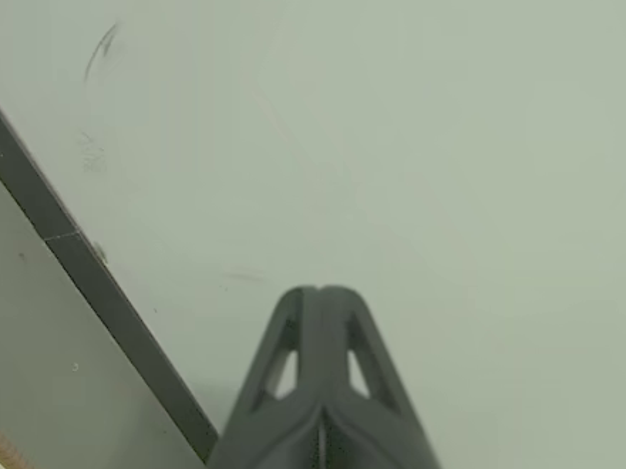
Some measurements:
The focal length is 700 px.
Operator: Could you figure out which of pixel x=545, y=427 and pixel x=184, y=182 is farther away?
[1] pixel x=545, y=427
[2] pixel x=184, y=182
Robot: 1
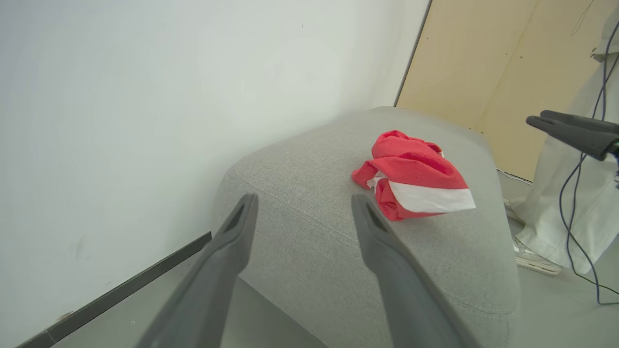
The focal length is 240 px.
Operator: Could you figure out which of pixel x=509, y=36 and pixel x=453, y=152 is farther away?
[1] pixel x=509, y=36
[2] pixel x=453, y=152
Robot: 1
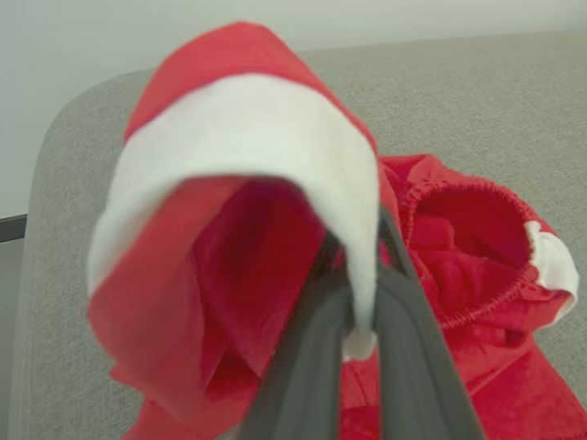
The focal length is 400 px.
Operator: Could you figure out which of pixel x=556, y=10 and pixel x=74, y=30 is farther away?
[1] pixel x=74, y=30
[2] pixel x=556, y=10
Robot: 2
